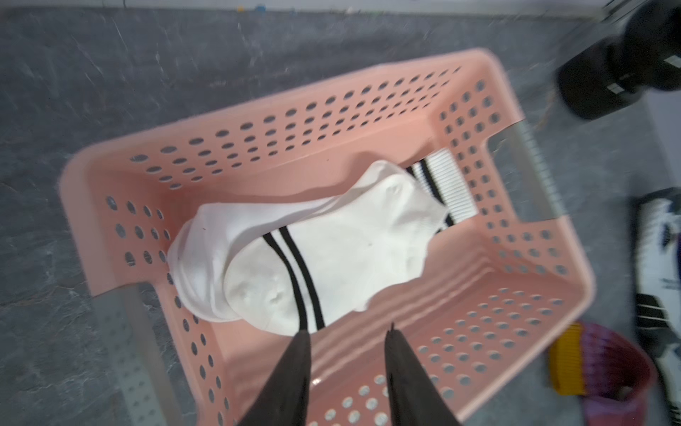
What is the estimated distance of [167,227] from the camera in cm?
17.6

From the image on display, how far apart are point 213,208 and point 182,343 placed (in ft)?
0.273

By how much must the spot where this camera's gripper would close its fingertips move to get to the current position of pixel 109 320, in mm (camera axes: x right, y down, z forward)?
(-107, -3, 14)

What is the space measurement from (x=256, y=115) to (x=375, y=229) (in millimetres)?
123

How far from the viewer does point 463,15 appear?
322 mm

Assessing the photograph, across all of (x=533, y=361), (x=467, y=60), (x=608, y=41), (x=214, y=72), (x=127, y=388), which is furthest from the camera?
(x=608, y=41)

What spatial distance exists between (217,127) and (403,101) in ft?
0.525

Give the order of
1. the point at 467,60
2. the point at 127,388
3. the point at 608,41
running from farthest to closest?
the point at 608,41, the point at 467,60, the point at 127,388

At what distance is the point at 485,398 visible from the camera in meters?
0.150

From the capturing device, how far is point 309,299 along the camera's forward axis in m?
0.184

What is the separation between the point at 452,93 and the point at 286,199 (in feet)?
0.614

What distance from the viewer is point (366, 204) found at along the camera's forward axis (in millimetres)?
210

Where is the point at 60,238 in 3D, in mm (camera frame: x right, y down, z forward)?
(-208, 19, 175)

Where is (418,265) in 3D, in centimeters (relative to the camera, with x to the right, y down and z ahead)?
(6.9, 4.8, 22.0)

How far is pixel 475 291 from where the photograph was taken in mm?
241

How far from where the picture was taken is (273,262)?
7.22 inches

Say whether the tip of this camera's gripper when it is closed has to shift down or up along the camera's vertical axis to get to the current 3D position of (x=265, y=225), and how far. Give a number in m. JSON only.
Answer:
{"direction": "up", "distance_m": 0.038}

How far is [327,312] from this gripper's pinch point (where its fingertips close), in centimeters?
9.6

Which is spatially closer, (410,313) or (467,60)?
(467,60)

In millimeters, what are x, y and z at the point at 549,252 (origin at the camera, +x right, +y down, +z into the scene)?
(179, 35, 208)

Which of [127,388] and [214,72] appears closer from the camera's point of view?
[127,388]

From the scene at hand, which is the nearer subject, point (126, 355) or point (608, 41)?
point (126, 355)

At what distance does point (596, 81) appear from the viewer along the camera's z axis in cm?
30.8

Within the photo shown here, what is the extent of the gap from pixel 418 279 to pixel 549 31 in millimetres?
419

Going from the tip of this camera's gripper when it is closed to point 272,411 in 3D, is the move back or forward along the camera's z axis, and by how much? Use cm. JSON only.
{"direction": "back", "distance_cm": 3.1}

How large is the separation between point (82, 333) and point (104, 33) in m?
0.227

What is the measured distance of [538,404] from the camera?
262 millimetres
